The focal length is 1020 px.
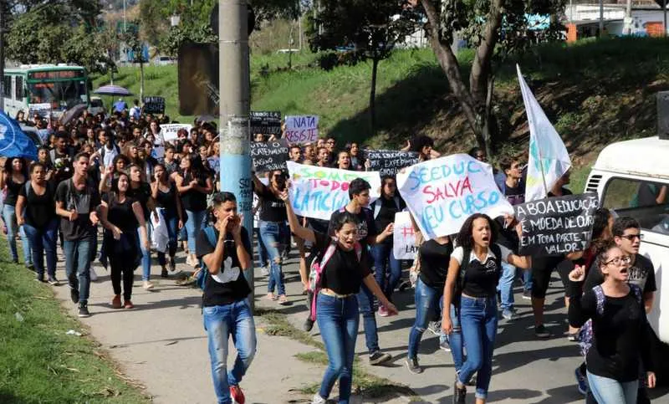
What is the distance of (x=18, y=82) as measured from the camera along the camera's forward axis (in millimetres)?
39906

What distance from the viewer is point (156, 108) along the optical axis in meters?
30.4

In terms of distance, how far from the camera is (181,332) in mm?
10328

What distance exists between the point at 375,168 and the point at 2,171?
17.3 ft

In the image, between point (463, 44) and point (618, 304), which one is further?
point (463, 44)

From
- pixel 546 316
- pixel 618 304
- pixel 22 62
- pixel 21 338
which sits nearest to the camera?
pixel 618 304

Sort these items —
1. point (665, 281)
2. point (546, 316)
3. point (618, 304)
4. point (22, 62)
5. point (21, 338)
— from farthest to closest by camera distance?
point (22, 62) → point (546, 316) → point (21, 338) → point (665, 281) → point (618, 304)

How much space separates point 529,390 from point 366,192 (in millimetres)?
2222

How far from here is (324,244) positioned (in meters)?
7.97

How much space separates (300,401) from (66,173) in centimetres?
703

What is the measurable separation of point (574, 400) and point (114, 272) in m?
5.57

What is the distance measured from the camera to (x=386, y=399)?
26.0 ft

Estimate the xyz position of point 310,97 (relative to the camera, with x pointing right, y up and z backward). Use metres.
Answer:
(-0.82, 3.62, -35.28)

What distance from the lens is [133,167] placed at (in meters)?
12.0

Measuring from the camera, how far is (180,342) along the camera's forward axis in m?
9.86

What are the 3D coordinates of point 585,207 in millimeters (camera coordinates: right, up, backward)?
(1883, -38, -7645)

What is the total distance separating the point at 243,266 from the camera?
7324 mm

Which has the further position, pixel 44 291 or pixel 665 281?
pixel 44 291

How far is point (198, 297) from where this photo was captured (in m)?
12.3

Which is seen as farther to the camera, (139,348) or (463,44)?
(463,44)

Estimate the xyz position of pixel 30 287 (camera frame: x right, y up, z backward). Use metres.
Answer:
(-3.69, -1.04, -12.39)

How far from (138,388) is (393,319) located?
144 inches

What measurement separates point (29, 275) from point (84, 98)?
26.2 metres
